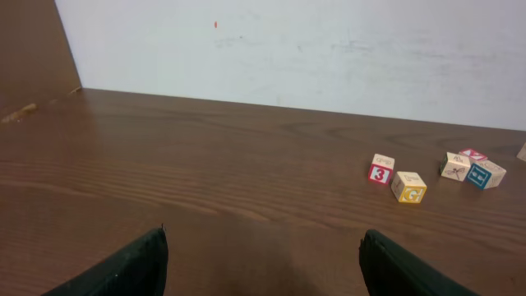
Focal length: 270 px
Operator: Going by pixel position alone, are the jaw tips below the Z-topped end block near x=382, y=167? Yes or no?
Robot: Yes.
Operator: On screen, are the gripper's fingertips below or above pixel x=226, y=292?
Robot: Above.
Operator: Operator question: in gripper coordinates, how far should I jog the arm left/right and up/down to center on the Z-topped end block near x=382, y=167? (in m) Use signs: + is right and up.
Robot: [0.167, -0.118]
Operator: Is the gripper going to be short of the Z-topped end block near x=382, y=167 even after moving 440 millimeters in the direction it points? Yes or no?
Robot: No.
